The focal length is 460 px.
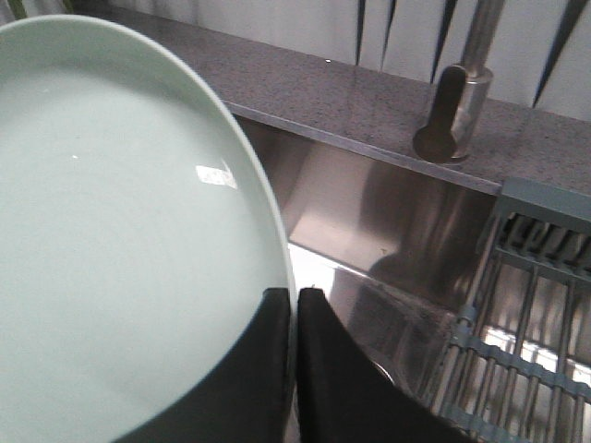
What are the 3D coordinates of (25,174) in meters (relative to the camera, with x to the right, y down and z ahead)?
(-0.097, -0.011, 0.166)

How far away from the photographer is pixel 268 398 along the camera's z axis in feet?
0.226

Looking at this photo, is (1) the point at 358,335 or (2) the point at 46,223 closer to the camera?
(2) the point at 46,223

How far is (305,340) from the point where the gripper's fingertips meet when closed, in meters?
0.029

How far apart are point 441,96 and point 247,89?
0.283m

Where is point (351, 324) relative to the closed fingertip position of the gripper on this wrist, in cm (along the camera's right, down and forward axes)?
(7.2, 11.6, 44.2)

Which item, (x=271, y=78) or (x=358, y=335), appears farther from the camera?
(x=271, y=78)

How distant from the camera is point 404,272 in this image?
22.52 inches

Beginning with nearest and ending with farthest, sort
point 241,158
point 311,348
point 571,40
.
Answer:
point 311,348 < point 241,158 < point 571,40

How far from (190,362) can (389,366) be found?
1.407ft

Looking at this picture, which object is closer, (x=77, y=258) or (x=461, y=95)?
(x=77, y=258)

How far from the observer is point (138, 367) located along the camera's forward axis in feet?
0.486

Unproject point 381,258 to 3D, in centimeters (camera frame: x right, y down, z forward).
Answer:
(11.3, 6.7, 58.0)

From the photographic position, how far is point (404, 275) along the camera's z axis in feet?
1.887

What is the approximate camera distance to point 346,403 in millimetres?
68

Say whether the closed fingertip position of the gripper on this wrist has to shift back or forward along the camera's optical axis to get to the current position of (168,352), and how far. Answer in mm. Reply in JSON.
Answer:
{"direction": "forward", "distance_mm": 26}

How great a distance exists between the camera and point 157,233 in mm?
152

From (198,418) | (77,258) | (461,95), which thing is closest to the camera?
(198,418)

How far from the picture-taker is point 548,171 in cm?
47.6

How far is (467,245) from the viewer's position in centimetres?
50.4

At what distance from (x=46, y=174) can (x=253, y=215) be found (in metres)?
0.081

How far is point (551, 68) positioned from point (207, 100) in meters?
0.532

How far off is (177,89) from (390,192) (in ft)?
1.300

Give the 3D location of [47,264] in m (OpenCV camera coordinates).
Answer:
(-0.086, 0.021, 0.162)

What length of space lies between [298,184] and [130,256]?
1.411ft

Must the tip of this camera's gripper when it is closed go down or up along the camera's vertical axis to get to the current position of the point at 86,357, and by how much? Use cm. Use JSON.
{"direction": "down", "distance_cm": 2.1}

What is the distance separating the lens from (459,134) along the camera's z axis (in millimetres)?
422
